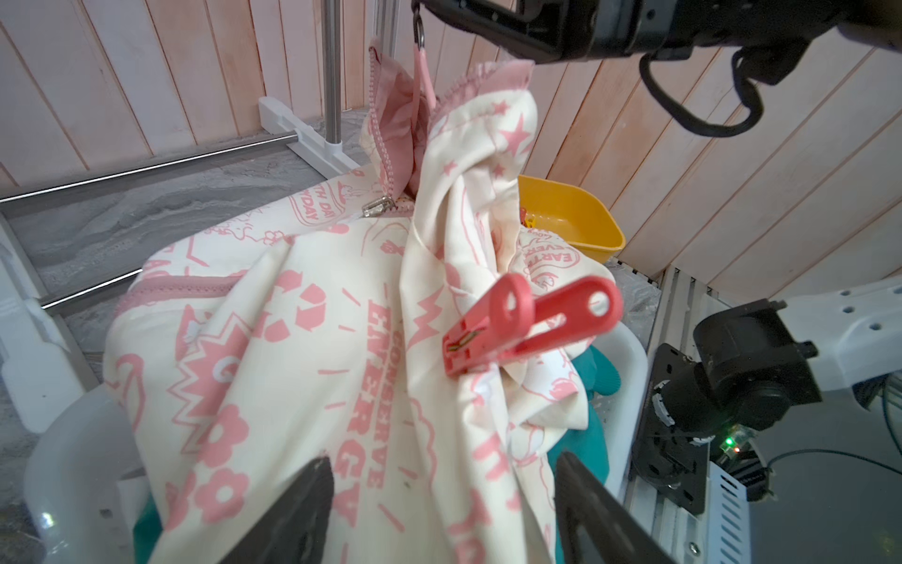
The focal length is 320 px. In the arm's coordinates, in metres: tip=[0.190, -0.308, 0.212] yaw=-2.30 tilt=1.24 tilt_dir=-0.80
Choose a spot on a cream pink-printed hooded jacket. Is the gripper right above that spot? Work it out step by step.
Cream pink-printed hooded jacket: pixel (303, 371)
Going straight down, the gripper lands at: (387, 554)
Offset right in the picture: about -0.048 m
Offset up in the picture: about 0.025 m
Picture right, in the arm's axes = (cos(yaw), sin(yaw)) = (cos(-2.30), sin(-2.30)) = (-0.666, -0.746)
Picture up, in the arm's axes = (-sin(yaw), cos(yaw)) = (0.746, -0.666)
Move = offset right * picture right + offset up * picture up = -0.048 * (-0.666, -0.746) + 0.025 * (0.746, -0.666) = (0.051, 0.019) m
Goal = tip + move = (0.190, -0.308) + (0.051, 0.019) = (0.241, -0.289) m
Length of the move = sqrt(0.051^2 + 0.019^2) = 0.054 m
Lined up (within 0.02 m)? 0.054 >= 0.02, so no
